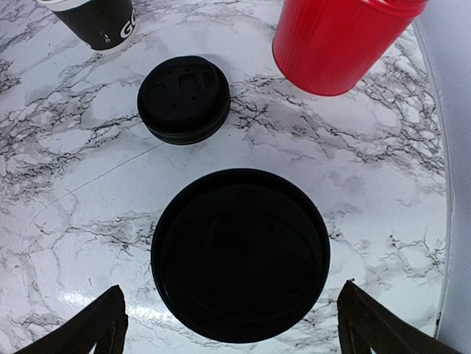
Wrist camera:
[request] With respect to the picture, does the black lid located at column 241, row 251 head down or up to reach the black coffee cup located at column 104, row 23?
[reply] Up
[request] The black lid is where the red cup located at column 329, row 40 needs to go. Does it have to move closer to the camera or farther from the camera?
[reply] Closer
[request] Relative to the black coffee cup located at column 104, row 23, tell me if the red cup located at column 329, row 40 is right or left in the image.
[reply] Right
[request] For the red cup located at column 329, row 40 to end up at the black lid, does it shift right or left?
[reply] Left
